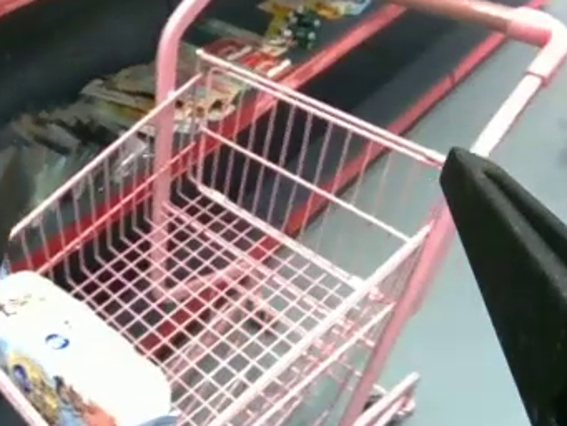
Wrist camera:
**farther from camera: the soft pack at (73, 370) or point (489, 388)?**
Point (489, 388).

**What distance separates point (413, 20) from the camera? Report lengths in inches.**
69.3 inches.

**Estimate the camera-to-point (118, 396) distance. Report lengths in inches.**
18.4 inches.

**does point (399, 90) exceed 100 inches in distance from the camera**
Nope.

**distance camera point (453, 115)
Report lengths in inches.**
72.2 inches.

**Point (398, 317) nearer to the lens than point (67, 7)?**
Yep.

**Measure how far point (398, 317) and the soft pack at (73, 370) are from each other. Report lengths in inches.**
13.3 inches.

